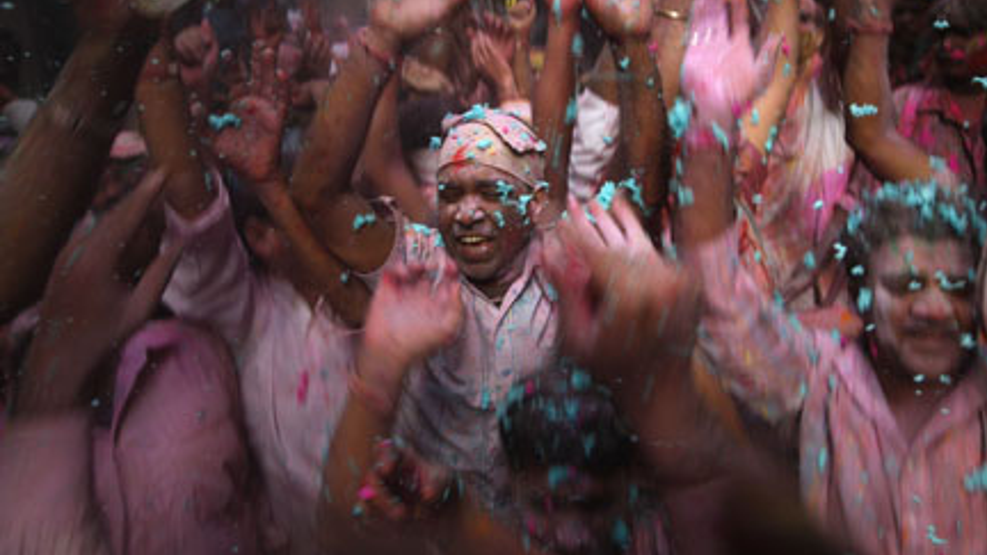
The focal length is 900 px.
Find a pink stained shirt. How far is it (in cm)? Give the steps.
Location: (476, 371)
Opposite edges: (462, 478), (533, 238)
Apparent size = √((533 − 462)² + (478 − 238)²) = 250 px
Real size ≈ 35.3 cm
Depth = focal length × real size ÷ apparent size = 900 × 35.3 ÷ 250 = 127.1 cm
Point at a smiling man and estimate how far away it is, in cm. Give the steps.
Location: (485, 291)
Opposite edges: (480, 496), (499, 113)
Apparent size = √((499 − 480)² + (496 − 113)²) = 383 px
Real size ≈ 55.0 cm
Depth = focal length × real size ÷ apparent size = 900 × 55.0 ÷ 383 = 129.2 cm
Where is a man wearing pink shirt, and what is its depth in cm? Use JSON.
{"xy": [885, 387], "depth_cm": 116.0}
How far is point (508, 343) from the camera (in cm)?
129.0
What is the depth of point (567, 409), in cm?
114.2
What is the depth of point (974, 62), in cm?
175.8
